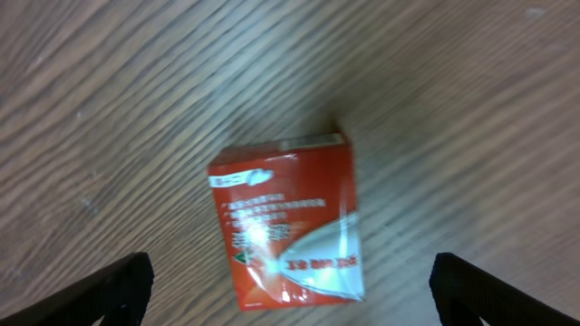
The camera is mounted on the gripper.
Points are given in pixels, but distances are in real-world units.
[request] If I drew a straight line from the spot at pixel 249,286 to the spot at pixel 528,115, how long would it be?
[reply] That's roughly 0.176 meters.
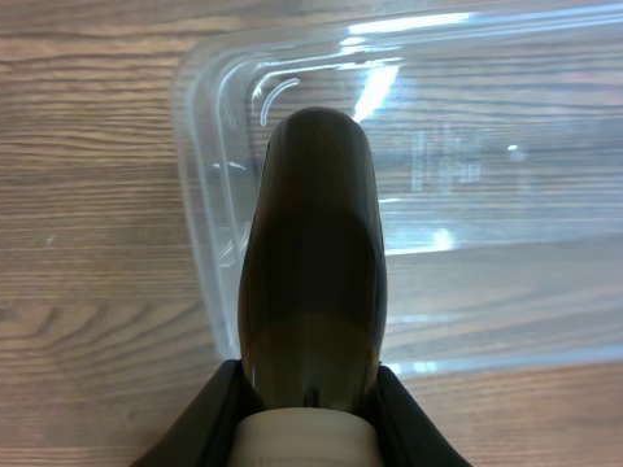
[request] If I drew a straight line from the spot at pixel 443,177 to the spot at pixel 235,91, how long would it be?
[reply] That's roughly 0.127 meters.
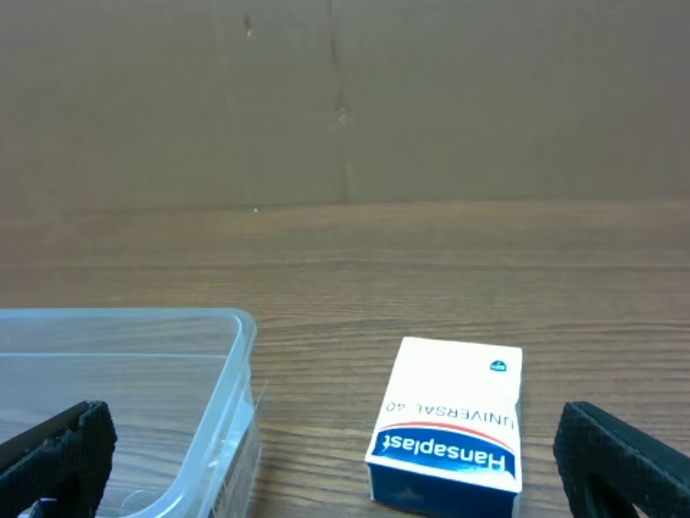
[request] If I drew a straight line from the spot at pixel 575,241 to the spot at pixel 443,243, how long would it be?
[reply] That's roughly 0.137 meters.
